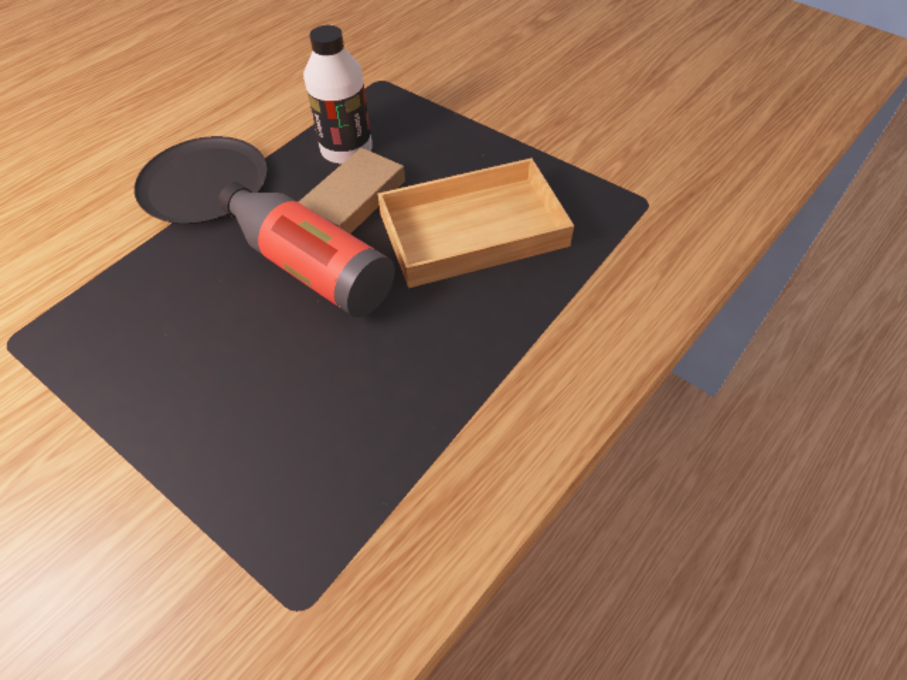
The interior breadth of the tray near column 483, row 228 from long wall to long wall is 0.09 meters.
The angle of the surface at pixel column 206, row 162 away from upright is 90°.
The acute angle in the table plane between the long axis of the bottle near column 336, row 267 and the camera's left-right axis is 39°.
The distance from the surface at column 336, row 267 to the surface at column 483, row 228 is 0.16 meters.
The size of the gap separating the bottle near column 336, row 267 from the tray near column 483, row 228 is 0.01 meters.
